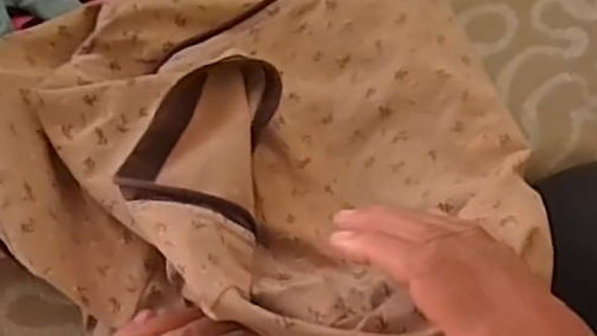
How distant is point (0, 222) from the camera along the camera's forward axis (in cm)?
38.5

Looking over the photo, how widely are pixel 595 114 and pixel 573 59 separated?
38 millimetres

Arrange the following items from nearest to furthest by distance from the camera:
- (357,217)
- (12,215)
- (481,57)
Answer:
(357,217), (12,215), (481,57)

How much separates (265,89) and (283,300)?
130 millimetres

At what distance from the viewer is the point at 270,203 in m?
0.421

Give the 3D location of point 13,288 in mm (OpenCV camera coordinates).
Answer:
(-166, 71, 433)

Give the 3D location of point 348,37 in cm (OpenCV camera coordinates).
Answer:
(3.0, -7.6, 45.5)

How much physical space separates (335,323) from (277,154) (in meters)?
0.133

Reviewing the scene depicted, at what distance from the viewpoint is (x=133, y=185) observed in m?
0.367

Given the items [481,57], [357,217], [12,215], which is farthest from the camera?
[481,57]

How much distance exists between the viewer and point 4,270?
1.429 ft

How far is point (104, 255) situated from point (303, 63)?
0.162 meters

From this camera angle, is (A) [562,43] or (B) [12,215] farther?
(A) [562,43]

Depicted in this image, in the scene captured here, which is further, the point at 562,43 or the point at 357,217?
the point at 562,43

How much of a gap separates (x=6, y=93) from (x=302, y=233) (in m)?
0.176

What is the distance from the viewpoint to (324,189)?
1.427ft

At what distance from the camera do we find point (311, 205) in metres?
0.427

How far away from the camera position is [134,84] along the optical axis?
422mm

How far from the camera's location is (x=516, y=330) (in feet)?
0.920

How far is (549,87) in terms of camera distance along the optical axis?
1.568ft

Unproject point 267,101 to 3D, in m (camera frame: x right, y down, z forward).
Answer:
(-0.016, -0.035, 0.409)
